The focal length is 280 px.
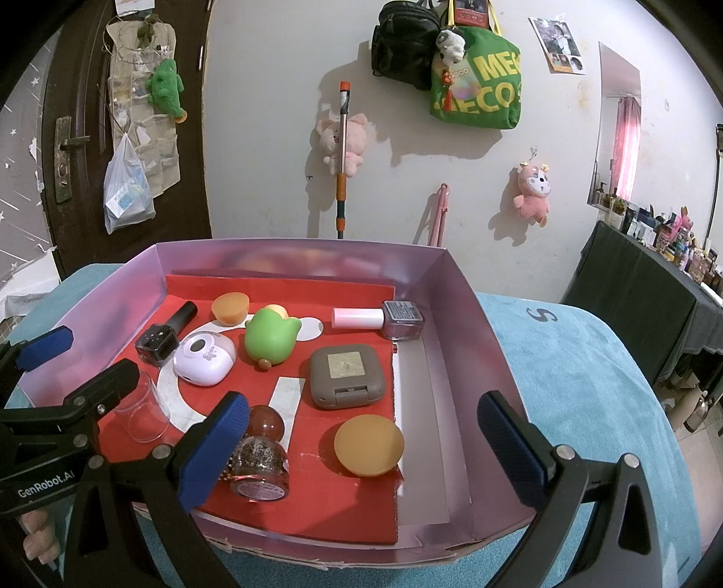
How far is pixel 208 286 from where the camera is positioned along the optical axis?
0.26m

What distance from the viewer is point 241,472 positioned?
0.360ft

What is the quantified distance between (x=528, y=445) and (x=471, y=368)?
95 millimetres

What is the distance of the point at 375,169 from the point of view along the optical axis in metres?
0.95

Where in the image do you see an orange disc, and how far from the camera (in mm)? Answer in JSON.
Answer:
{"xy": [367, 446], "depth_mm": 135}

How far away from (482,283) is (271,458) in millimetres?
1221

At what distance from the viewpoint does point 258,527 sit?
0.10 meters

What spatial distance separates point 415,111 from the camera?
31.50 inches

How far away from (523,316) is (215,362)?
0.30 meters

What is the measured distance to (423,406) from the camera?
181 millimetres

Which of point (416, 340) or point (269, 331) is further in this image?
point (416, 340)

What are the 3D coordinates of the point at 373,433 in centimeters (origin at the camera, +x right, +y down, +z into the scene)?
(0.6, 6.5, 14.1)

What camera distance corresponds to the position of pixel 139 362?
18.6cm

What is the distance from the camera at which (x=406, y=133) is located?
857 mm

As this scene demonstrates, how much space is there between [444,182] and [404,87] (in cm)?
40.8

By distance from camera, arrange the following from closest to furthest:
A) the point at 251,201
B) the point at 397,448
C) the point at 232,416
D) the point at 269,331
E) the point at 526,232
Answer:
the point at 232,416 → the point at 397,448 → the point at 269,331 → the point at 526,232 → the point at 251,201

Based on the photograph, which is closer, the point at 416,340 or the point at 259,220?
the point at 416,340

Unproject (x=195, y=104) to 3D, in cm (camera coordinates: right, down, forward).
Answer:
(-71.5, -89.6, 76.9)
